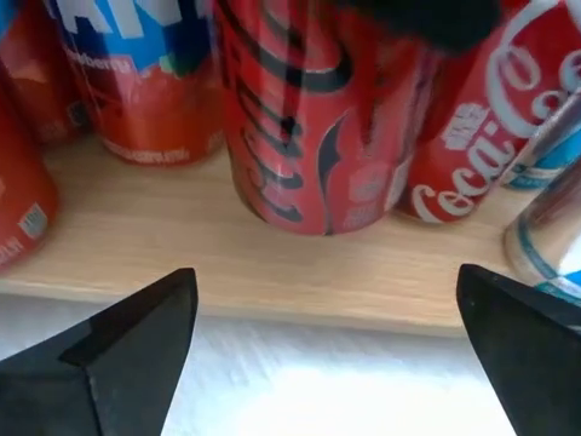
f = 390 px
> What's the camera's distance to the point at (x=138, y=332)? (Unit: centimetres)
7.0 centimetres.
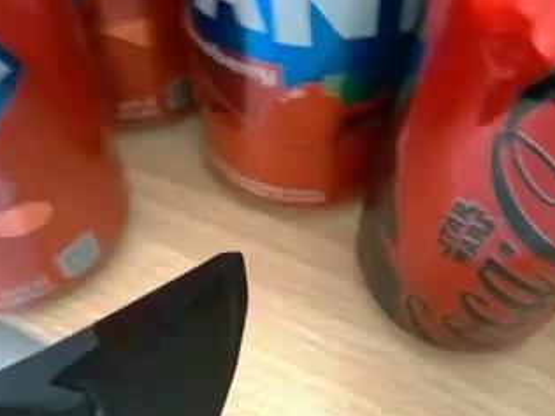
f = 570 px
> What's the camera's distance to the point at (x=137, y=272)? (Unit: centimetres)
17.7 centimetres.
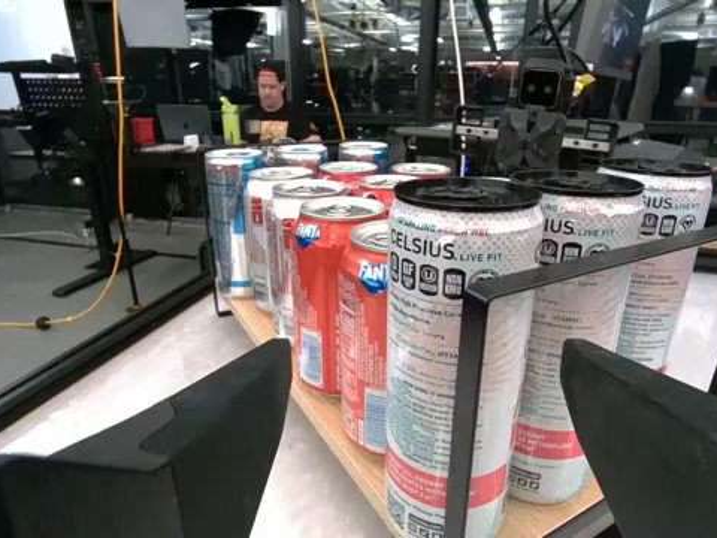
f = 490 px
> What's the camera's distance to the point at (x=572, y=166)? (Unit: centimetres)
53.0 centimetres.
